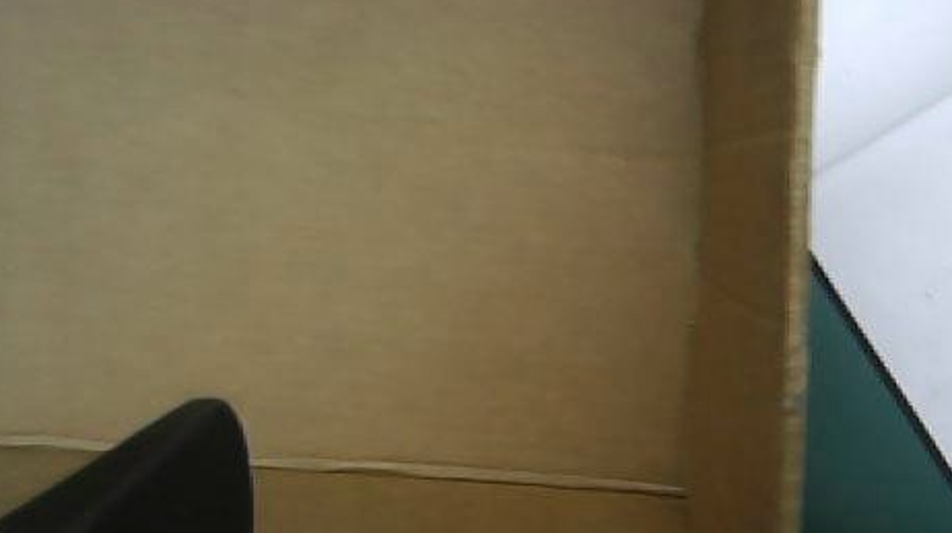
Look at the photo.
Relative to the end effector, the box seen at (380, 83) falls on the left.
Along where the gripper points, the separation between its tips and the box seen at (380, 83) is 6 in.
